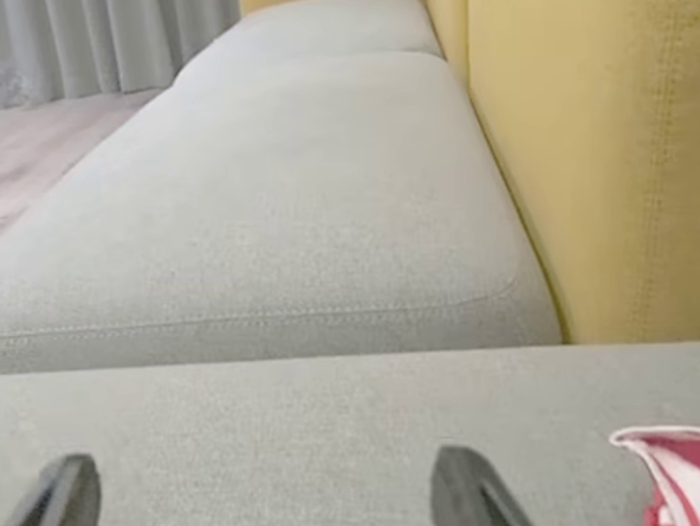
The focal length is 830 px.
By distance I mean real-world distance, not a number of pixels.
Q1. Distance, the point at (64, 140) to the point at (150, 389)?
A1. 284.2 centimeters

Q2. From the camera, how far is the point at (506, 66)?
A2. 105.9 centimeters

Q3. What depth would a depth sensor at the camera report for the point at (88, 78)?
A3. 392.6 centimeters

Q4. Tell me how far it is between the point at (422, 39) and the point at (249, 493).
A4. 163.1 centimeters

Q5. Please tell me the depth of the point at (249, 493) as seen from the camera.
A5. 34.5 centimeters

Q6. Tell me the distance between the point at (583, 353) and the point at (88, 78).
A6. 381.2 centimeters

